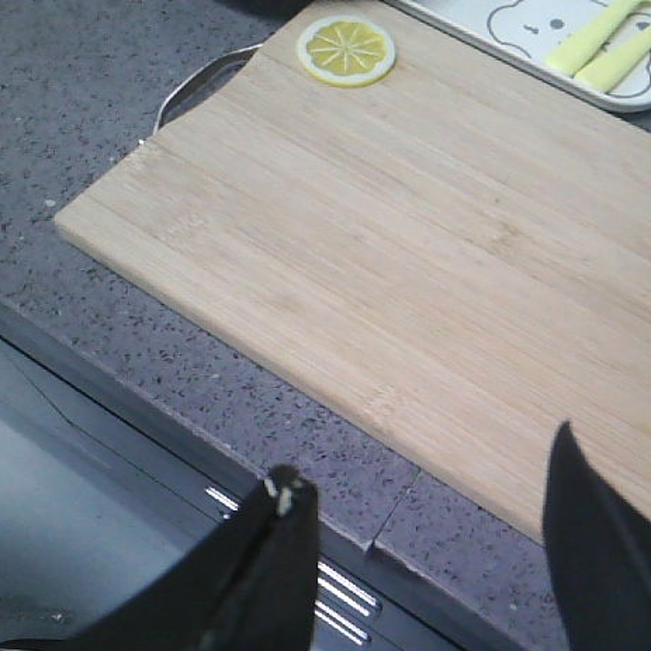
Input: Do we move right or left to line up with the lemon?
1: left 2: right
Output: 1
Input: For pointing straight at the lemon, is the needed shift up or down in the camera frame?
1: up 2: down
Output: 1
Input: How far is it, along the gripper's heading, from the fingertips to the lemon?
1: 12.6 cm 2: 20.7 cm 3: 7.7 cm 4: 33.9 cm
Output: 4
